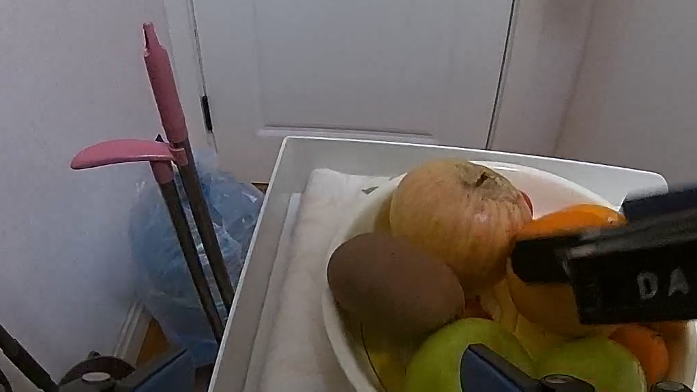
Question: Set the gripper width for the brown kiwi: how wide is it (inches)?
Answer: around 1.5 in

Question: Can you estimate how long the brown kiwi is (inches)?
Answer: around 2.4 in

Question: depth of the brown kiwi
(in inches)
Answer: around 8.2 in

